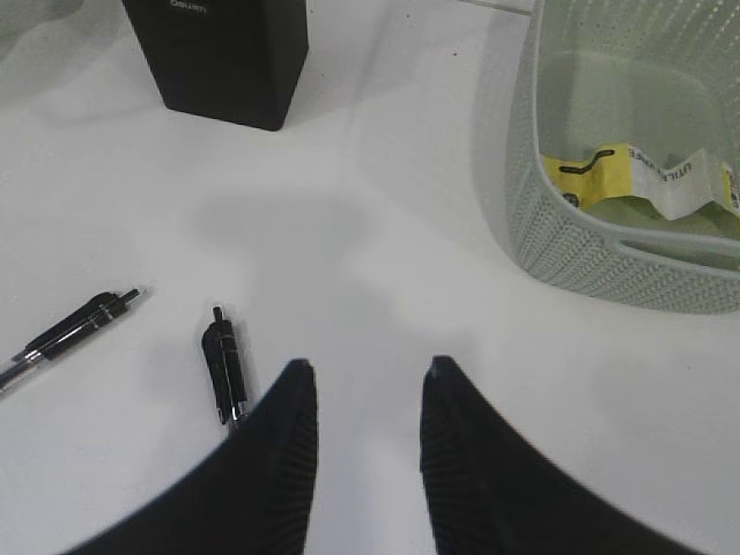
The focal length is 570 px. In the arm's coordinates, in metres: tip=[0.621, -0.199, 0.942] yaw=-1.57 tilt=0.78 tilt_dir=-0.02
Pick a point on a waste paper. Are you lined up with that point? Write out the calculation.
Waste paper: pixel (630, 174)
Spot straight below the gripper: (352, 423)
Offset right in the picture: about 0.149 m
Offset up in the picture: about 0.127 m
Picture right, in the arm's axes = (cos(yaw), sin(yaw)) = (cos(-1.57), sin(-1.57)) = (0.001, -1.000)
Picture up, in the arm's axes = (-sin(yaw), cos(yaw)) = (1.000, 0.001)
Move = offset right * picture right + offset up * picture up = 0.149 * (0.001, -1.000) + 0.127 * (1.000, 0.001) = (0.127, -0.149) m
Target = tip + move = (0.621, -0.199) + (0.127, -0.149) = (0.748, -0.348) m
Distance to move = sqrt(0.127^2 + (-0.149)^2) = 0.196 m
Lined up (within 0.02 m)? 0.196 >= 0.02, so no
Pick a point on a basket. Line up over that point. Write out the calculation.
Basket: pixel (601, 261)
Spot straight below the gripper: (352, 423)
Offset right in the picture: about 0.107 m
Offset up in the picture: about 0.064 m
Picture right, in the arm's axes = (cos(yaw), sin(yaw)) = (cos(-1.57), sin(-1.57)) = (0.001, -1.000)
Picture up, in the arm's axes = (-sin(yaw), cos(yaw)) = (1.000, 0.001)
Move = offset right * picture right + offset up * picture up = 0.107 * (0.001, -1.000) + 0.064 * (1.000, 0.001) = (0.064, -0.107) m
Target = tip + move = (0.621, -0.199) + (0.064, -0.107) = (0.685, -0.306) m
Distance to move = sqrt(0.064^2 + (-0.107)^2) = 0.125 m
Lined up already (within 0.02 m)? 0.125 >= 0.02, so no
